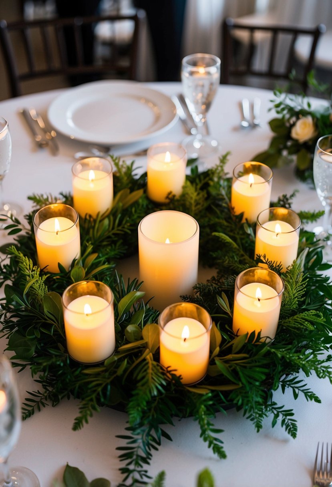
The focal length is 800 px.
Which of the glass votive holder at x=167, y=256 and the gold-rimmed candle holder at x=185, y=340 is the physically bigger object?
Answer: the glass votive holder
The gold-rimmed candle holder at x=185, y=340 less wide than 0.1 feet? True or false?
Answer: false
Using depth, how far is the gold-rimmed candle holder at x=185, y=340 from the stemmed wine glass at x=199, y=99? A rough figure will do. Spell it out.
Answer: two feet
